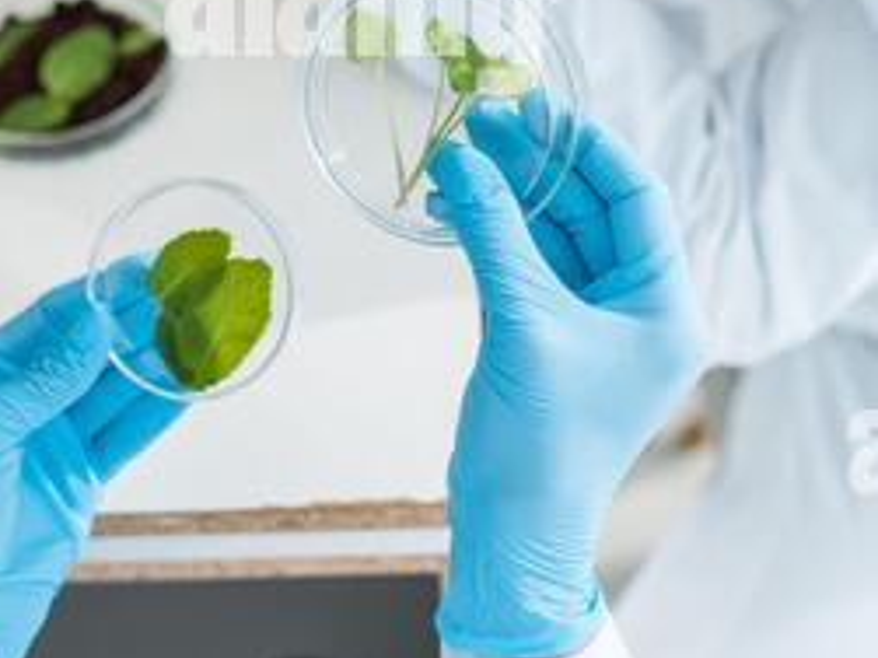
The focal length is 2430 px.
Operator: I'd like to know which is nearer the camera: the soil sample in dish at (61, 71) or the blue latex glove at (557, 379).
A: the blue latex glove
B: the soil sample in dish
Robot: A
